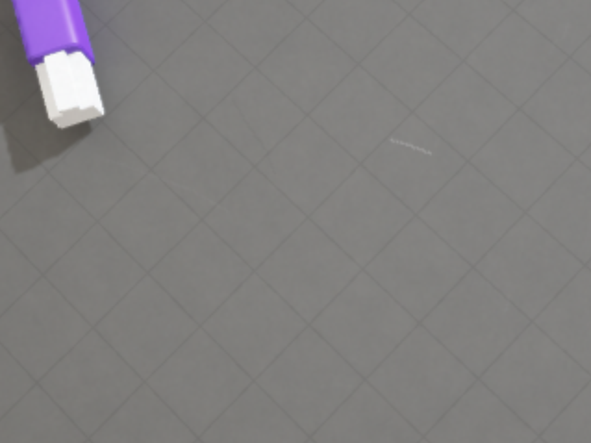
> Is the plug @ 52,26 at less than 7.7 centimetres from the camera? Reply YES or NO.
NO
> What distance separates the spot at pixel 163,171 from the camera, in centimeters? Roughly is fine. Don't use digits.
Seventeen centimetres
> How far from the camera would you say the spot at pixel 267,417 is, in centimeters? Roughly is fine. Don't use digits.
Sixteen centimetres
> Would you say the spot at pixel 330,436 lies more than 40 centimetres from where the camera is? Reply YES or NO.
NO
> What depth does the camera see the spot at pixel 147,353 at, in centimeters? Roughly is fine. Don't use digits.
Sixteen centimetres
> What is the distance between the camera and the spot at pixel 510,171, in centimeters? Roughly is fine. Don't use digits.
Seventeen centimetres
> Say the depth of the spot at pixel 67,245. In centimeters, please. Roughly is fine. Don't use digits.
Seventeen centimetres
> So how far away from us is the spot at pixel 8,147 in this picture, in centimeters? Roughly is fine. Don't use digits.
Eighteen centimetres
